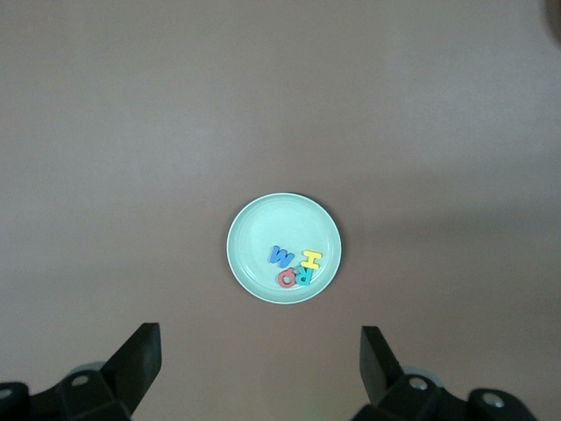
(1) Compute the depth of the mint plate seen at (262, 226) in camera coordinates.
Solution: 610 millimetres.
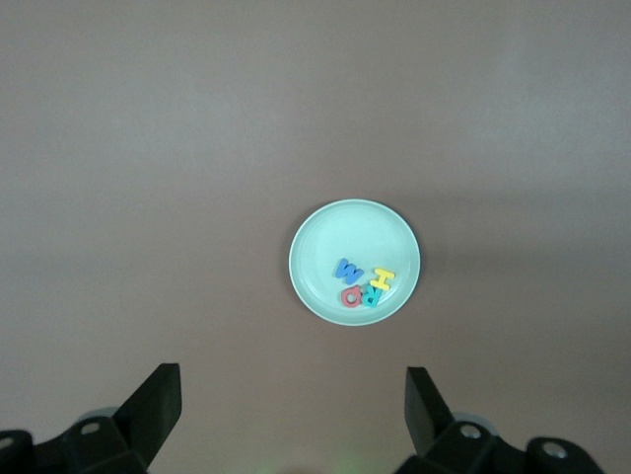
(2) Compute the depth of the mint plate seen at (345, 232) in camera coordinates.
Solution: 597 millimetres.
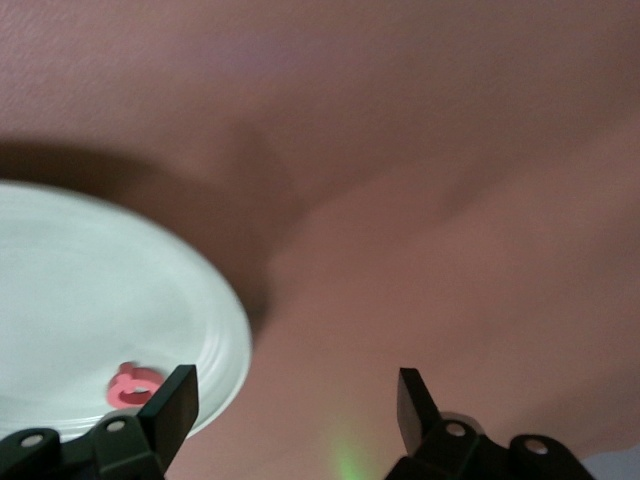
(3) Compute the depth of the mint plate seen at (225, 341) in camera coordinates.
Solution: 222 millimetres.
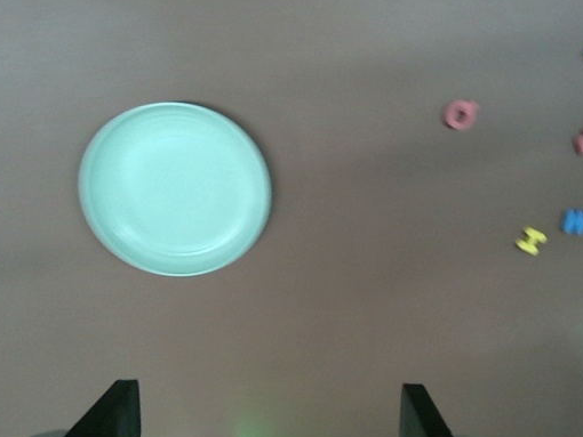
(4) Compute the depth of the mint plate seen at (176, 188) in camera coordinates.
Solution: 510 millimetres.
